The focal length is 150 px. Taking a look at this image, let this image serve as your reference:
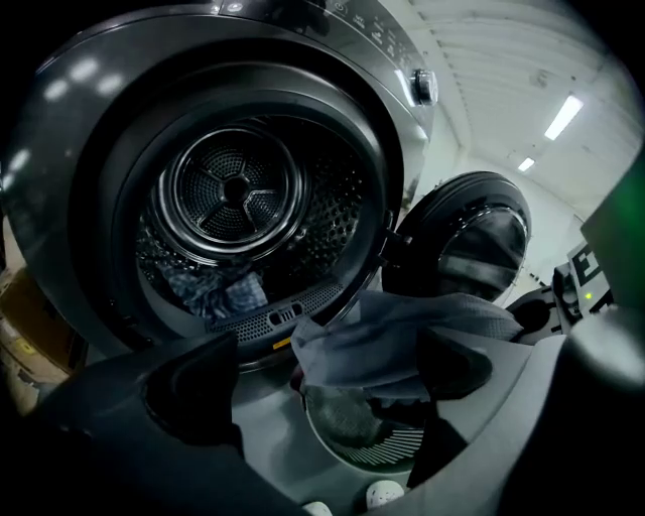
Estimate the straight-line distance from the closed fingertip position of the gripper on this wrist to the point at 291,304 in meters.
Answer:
0.232

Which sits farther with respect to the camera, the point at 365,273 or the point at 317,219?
the point at 317,219

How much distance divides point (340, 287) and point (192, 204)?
0.554 m

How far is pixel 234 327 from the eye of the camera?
24.5cm

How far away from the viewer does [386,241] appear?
31.8 centimetres

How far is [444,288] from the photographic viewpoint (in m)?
0.279

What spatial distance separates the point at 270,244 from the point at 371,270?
0.470 m

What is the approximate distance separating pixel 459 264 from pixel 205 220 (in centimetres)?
75.9

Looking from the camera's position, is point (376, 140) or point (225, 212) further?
point (225, 212)

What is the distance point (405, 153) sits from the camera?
0.660 feet

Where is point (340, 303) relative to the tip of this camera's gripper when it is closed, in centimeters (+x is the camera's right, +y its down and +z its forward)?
(2.5, 6.5, 26.6)

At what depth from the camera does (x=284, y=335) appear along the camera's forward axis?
29.4 cm

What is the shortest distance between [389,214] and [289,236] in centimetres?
48.7

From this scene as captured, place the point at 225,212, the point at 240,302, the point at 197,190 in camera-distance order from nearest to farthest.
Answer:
the point at 240,302 < the point at 197,190 < the point at 225,212

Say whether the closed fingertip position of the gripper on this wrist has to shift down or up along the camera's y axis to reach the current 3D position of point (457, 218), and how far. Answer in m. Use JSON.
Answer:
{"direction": "up", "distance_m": 0.127}

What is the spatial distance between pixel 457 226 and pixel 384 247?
15.5 cm

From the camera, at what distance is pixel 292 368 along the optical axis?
0.312 metres

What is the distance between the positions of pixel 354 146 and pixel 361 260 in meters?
0.239

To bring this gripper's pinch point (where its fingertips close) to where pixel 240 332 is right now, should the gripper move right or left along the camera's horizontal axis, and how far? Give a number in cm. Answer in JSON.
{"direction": "left", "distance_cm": 16.9}

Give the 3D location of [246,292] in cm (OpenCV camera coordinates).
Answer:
(-20.0, 8.9, 34.9)

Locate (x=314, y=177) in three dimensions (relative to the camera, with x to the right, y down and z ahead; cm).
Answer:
(-4.6, -30.3, 54.4)

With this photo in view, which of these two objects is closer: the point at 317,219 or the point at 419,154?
the point at 419,154

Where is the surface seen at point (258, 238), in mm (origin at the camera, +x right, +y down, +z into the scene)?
(-295, -81, 624)

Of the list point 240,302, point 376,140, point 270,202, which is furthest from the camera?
point 270,202

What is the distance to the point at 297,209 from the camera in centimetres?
63.7

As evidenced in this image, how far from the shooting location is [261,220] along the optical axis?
602mm

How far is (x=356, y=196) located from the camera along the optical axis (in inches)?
16.89
